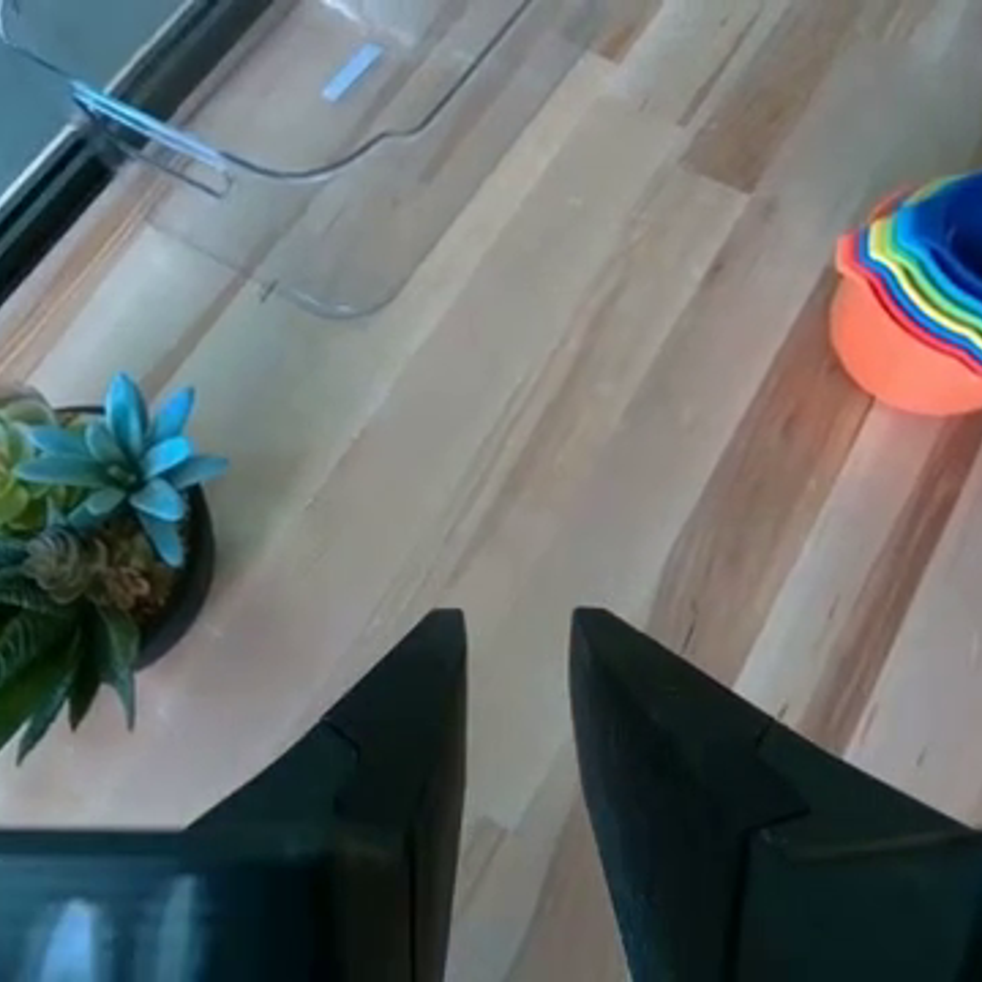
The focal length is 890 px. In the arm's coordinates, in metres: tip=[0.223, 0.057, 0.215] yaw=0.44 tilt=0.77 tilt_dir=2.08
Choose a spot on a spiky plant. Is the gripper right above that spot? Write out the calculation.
Spiky plant: at (31, 639)
Going straight down, the gripper lands at: (520, 812)
Error right in the image ≈ -0.140 m
Error up in the image ≈ 0.041 m
Image right, in the arm's axes = (cos(yaw), sin(yaw)) = (cos(0.44), sin(0.44)) = (0.905, 0.426)
Image up, in the arm's axes = (-sin(yaw), cos(yaw)) = (-0.426, 0.905)
Move = error right × image right + error up × image up = -0.140 × (0.905, 0.426) + 0.041 × (-0.426, 0.905) = (-0.144, -0.023) m
Goal = tip + move = (0.223, 0.057) + (-0.144, -0.023) = (0.079, 0.034) m
Length of the move = √((-0.144)² + (-0.023)²) = 0.146 m
Lined up (within 0.02 m)? 0.146 ≥ 0.02, so no
